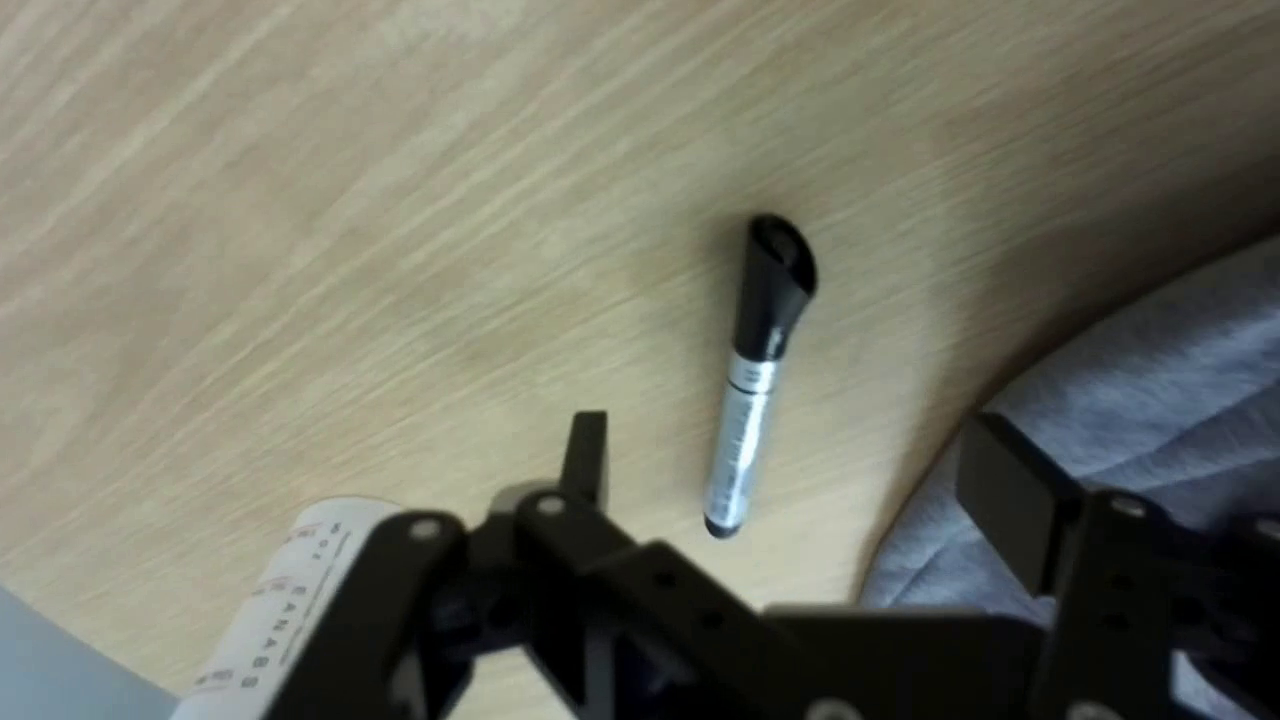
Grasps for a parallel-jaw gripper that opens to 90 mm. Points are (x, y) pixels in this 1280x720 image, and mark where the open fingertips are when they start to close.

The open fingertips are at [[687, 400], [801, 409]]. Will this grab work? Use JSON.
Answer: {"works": true}

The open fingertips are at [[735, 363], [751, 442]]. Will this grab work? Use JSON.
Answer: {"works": false, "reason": "too_narrow"}

